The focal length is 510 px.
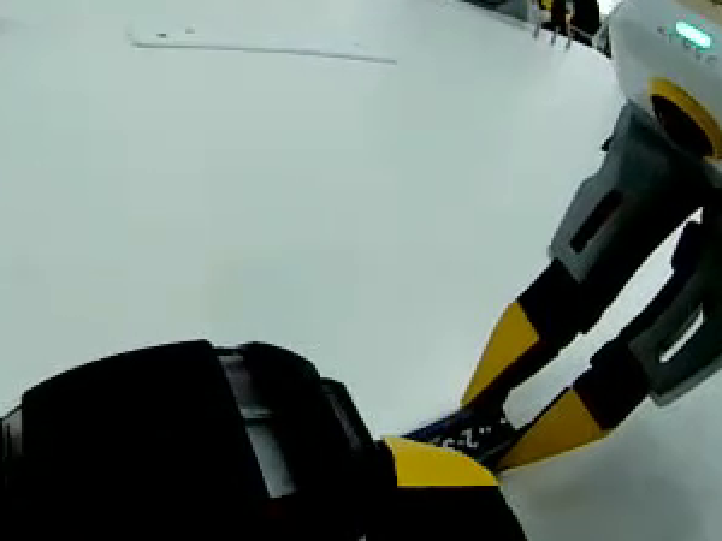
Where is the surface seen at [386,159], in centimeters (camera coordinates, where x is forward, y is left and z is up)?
(36.0, -2.0, 7.7)

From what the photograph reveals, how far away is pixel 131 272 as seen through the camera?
20.2 centimetres

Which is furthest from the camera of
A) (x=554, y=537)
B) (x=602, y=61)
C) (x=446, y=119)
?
(x=602, y=61)

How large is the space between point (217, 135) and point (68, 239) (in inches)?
5.44

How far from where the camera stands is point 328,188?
0.306 m

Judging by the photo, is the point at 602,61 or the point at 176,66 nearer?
the point at 176,66

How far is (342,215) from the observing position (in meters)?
0.289

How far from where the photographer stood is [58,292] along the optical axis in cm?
17.8

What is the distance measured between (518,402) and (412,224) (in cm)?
12.7

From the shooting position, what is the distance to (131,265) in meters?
0.204

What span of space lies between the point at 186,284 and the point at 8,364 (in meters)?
0.084

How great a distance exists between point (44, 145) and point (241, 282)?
14.8 centimetres

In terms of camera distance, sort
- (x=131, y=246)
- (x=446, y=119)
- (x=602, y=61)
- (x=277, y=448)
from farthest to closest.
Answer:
(x=602, y=61), (x=446, y=119), (x=131, y=246), (x=277, y=448)

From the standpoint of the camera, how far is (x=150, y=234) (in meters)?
0.222

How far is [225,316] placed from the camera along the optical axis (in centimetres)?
20.4

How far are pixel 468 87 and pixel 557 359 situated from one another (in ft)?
1.377

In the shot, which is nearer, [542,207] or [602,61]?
[542,207]

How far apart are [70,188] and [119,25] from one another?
295 millimetres

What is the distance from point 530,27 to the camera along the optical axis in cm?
141.8

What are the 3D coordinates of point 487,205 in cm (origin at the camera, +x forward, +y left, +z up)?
(36.1, -9.3, 4.4)

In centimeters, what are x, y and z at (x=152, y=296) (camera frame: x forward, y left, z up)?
(19.6, 8.4, -1.2)

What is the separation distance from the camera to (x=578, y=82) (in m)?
0.935

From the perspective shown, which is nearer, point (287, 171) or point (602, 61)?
point (287, 171)
